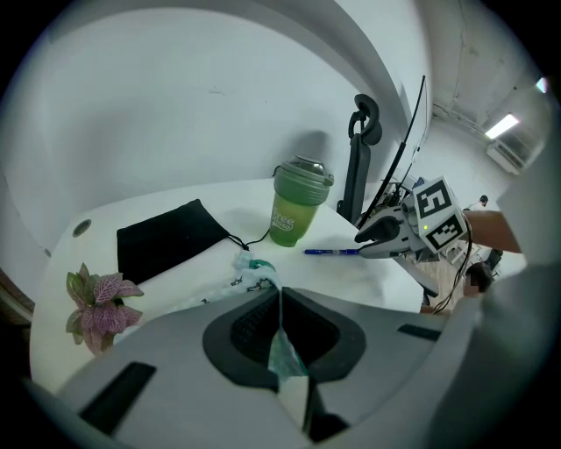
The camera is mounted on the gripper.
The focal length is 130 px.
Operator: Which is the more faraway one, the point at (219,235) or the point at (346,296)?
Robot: The point at (219,235)
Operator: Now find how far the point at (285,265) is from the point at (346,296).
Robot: Approximately 11.4 cm
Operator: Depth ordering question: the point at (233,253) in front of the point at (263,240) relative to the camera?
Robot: Yes
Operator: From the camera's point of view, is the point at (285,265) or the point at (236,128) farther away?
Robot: The point at (236,128)
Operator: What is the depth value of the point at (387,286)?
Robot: Approximately 21.0 cm
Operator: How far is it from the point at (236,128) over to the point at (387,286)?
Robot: Approximately 60.6 cm
